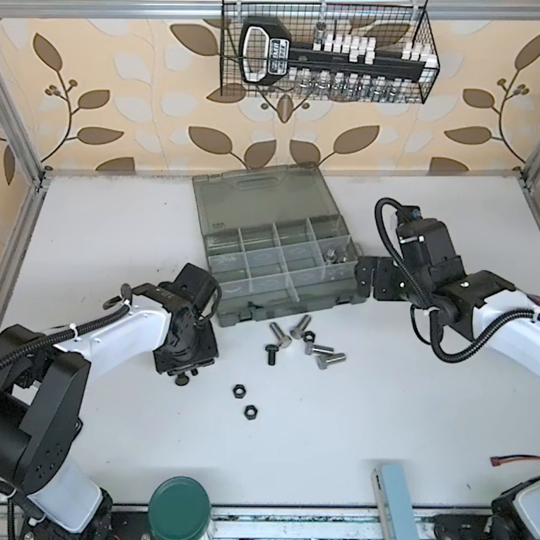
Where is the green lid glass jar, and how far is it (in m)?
(178, 499), 0.697 m
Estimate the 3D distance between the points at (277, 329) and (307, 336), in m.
0.056
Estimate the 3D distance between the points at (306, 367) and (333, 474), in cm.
17.9
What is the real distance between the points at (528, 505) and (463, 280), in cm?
28.1
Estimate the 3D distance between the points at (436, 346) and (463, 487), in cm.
35.4
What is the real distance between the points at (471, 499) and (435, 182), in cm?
67.9
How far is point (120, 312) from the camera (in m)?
0.588
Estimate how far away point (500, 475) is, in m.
0.817
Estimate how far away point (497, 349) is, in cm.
58.4
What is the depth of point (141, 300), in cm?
66.3
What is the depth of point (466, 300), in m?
0.608
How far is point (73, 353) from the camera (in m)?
0.496
